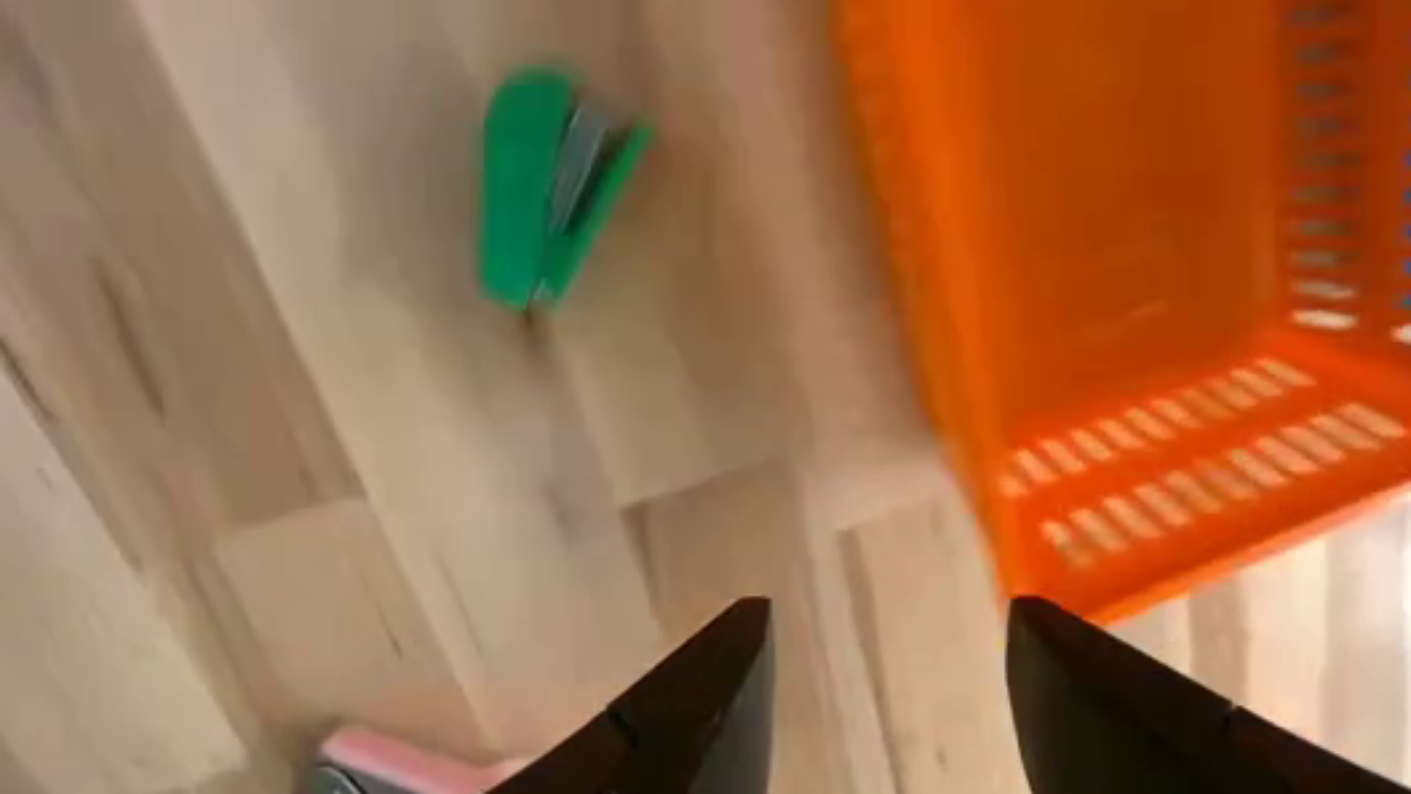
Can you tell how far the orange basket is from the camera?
About 7.7 inches
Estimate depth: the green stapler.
About 5.5 inches
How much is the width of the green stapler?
About 0.8 inches
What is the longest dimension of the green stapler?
About 1.4 inches
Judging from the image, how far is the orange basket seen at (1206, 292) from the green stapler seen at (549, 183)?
About 5.7 inches
